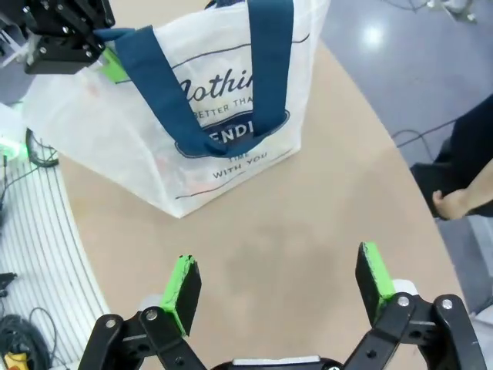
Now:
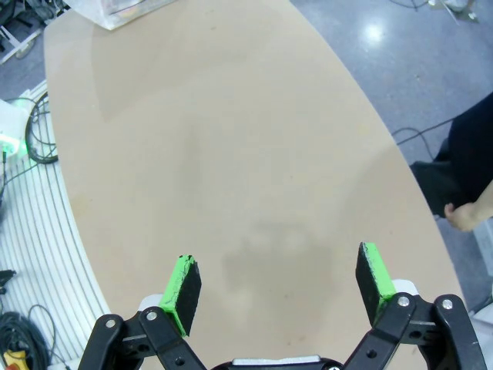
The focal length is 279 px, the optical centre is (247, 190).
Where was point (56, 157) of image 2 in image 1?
[57, 161]
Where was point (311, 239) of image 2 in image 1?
[311, 241]
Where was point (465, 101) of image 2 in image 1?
[465, 102]
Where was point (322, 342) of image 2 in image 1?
[322, 343]
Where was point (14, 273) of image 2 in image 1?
[15, 276]
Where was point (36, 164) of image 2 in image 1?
[37, 168]
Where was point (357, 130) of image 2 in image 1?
[356, 132]
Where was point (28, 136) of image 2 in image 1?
[29, 139]
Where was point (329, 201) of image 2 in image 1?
[328, 203]
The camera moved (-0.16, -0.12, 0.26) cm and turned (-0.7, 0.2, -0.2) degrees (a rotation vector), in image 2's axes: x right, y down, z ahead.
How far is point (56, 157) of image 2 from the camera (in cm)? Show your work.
Same point in image 1: (57, 161)
Lens distortion: too large to triangulate
Depth by eye ~ 62.0 cm
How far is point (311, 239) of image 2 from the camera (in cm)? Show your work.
Same point in image 1: (311, 241)
Lens distortion: small
Without the rotation = (311, 241) rotated by (0.7, -0.2, 0.2) degrees = (310, 238)
Shift in x = 310 - 311 = -1 px, too small to triangulate
Depth by eye ~ 43.7 cm
